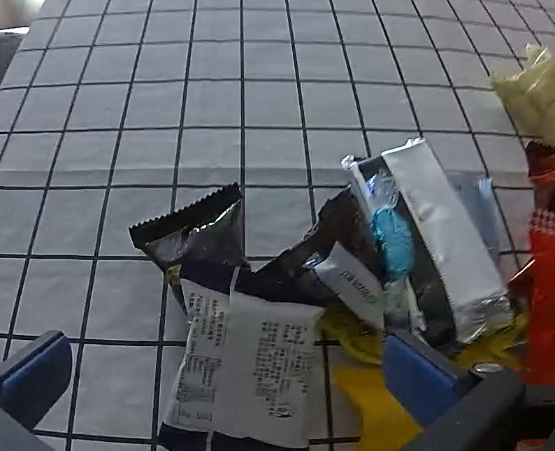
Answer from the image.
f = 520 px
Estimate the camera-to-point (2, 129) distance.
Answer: 0.312 m
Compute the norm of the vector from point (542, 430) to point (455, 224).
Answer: 0.168 m
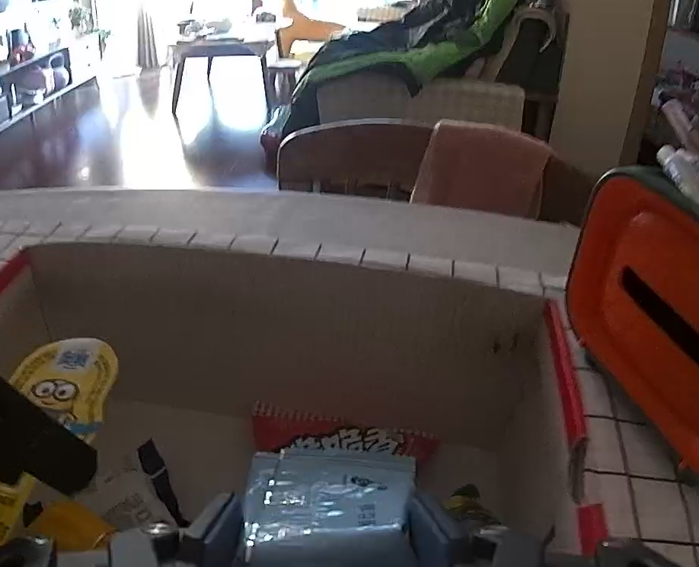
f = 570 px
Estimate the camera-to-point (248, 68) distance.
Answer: 3.686 m
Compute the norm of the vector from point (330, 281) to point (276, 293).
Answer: 0.028 m
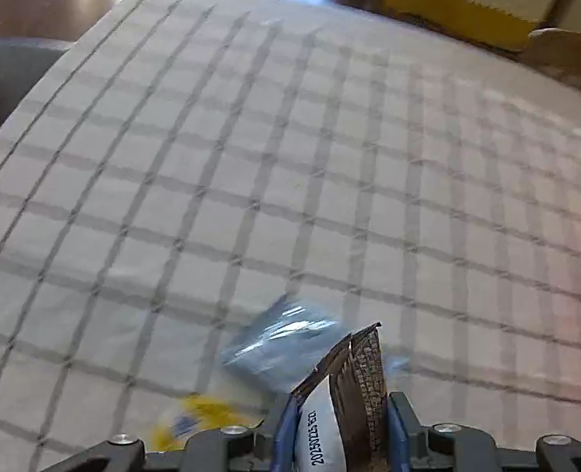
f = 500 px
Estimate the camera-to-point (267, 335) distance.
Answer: 0.283 m
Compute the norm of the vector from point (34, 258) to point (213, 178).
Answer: 0.136 m
